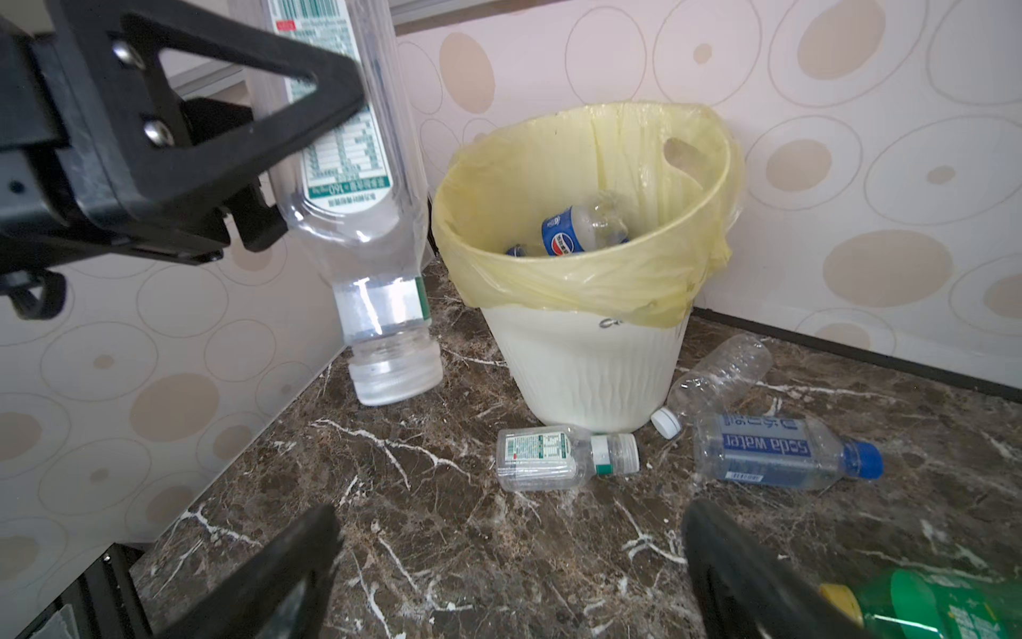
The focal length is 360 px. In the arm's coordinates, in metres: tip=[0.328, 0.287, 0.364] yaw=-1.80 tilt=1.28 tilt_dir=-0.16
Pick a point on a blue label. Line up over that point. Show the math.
Blue label: pixel (559, 229)
Going straight down, the gripper lands: below the image
Gap right in the image ≈ 0.031 m
Gap up in the image ≈ 0.326 m
Image right, in the arm's axes = (cos(yaw), sin(yaw)) = (cos(-1.80), sin(-1.80)) = (-0.227, -0.974)
Image up, in the arm's axes = (-sin(yaw), cos(yaw)) = (0.974, -0.227)
Move = gap right × image right + gap up × image up = 0.031 × (-0.227, -0.974) + 0.326 × (0.974, -0.227) = (0.310, -0.104) m
Target = tip + move = (0.328, 0.287) + (0.310, -0.104) = (0.638, 0.183) m
Distance to move = √(0.310² + (-0.104)²) = 0.327 m
Lined up already (within 0.02 m)? 0.327 ≥ 0.02, so no
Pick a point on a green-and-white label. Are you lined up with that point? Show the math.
Green-and-white label: pixel (548, 447)
Going straight down, the gripper lands: below the image
Gap right in the image ≈ -0.020 m
Gap up in the image ≈ 0.164 m
Image right, in the arm's axes = (cos(yaw), sin(yaw)) = (cos(-1.80), sin(-1.80)) = (-0.227, -0.974)
Image up, in the arm's axes = (-sin(yaw), cos(yaw)) = (0.974, -0.227)
Move = gap right × image right + gap up × image up = -0.020 × (-0.227, -0.974) + 0.164 × (0.974, -0.227) = (0.164, -0.018) m
Target = tip + move = (0.328, 0.287) + (0.164, -0.018) = (0.492, 0.269) m
Distance to move = √(0.164² + (-0.018)²) = 0.165 m
Lined up (within 0.02 m)? 0.165 ≥ 0.02, so no
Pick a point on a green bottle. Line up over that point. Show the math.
Green bottle: pixel (913, 604)
Going straight down, the gripper lands: below the image
Gap right in the image ≈ 0.250 m
Gap up in the image ≈ 0.018 m
Image right, in the arm's axes = (cos(yaw), sin(yaw)) = (cos(-1.80), sin(-1.80)) = (-0.227, -0.974)
Image up, in the arm's axes = (-sin(yaw), cos(yaw)) = (0.974, -0.227)
Move = gap right × image right + gap up × image up = 0.250 × (-0.227, -0.974) + 0.018 × (0.974, -0.227) = (-0.039, -0.248) m
Target = tip + move = (0.328, 0.287) + (-0.039, -0.248) = (0.289, 0.039) m
Distance to move = √((-0.039)² + (-0.248)²) = 0.251 m
Lined up already (within 0.02 m)? 0.251 ≥ 0.02, so no
